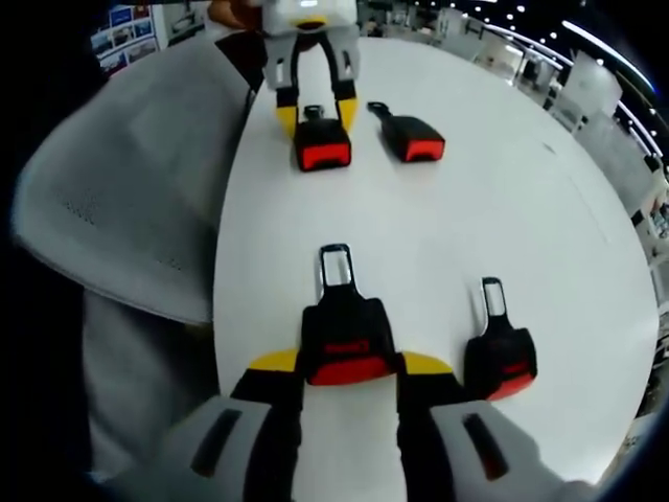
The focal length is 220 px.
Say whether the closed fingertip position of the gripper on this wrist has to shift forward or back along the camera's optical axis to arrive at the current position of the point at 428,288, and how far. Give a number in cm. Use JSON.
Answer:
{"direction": "forward", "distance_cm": 2.2}

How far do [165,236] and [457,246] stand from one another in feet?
0.772

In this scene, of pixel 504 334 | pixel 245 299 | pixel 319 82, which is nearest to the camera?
pixel 504 334

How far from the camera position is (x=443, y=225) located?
0.564ft

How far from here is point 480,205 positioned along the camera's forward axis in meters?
0.185

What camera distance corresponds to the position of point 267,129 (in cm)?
24.6

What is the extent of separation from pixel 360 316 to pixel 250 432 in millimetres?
86

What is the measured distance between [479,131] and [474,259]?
256 millimetres

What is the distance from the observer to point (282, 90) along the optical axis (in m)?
0.169

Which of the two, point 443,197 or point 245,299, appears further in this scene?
point 443,197

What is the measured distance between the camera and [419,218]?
0.175m

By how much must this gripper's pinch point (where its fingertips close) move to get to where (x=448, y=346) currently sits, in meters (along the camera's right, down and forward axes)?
(0.068, -0.001, 0.002)

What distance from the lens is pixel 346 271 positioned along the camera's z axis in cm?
15.3

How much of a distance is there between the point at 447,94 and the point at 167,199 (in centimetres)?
51.4

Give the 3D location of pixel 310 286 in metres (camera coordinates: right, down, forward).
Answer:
(-0.021, 0.020, 0.149)

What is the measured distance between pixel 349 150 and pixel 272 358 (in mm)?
179

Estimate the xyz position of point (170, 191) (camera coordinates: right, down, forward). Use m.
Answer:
(-0.153, -0.058, 0.148)

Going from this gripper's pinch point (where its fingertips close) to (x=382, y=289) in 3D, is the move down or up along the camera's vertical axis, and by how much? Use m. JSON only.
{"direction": "up", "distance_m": 0.040}

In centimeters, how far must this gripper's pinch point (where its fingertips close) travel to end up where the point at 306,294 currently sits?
5.0

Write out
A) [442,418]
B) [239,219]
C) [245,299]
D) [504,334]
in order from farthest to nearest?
1. [239,219]
2. [245,299]
3. [504,334]
4. [442,418]

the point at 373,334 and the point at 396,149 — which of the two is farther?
the point at 396,149

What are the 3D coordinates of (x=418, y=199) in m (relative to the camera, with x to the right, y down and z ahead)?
(0.068, -0.051, 0.185)

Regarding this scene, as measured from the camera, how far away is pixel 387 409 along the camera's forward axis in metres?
0.111

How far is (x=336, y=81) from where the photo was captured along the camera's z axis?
0.557 feet

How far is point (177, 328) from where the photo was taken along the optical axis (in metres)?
0.129

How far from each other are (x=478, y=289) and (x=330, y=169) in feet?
0.551
